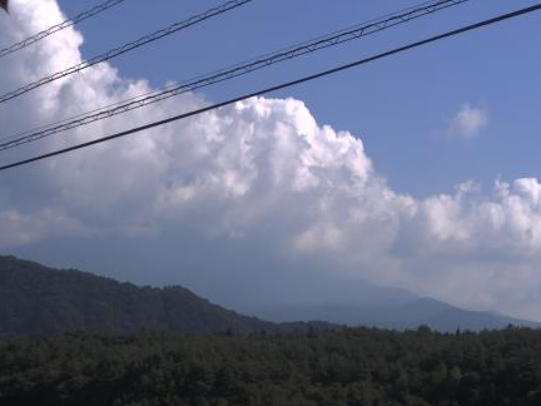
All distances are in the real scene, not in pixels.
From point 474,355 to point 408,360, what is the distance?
1057 cm

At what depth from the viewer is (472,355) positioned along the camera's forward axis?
224 ft

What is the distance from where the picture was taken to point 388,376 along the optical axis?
7674 centimetres

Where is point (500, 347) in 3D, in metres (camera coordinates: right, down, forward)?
(14.04, 8.84, 67.57)

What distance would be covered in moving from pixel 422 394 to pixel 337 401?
772cm

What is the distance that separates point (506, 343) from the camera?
6826 centimetres

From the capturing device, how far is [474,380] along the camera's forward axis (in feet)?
213

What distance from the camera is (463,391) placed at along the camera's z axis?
66.2 metres

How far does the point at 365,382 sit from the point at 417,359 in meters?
4.52

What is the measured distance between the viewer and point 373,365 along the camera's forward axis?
260 ft

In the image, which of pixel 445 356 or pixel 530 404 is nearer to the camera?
pixel 530 404

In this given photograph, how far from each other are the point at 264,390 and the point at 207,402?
13.9 feet

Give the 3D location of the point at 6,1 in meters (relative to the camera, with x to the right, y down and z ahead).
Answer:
(-1.01, -0.77, 4.23)

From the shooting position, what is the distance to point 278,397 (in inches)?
3109

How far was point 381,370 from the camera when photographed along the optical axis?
78.2 metres

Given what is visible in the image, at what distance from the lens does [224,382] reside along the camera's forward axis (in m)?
79.6

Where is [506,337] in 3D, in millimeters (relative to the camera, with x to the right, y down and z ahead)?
(15307, 8729, 71697)

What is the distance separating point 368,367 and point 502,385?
16.6m

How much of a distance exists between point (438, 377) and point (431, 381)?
1654mm
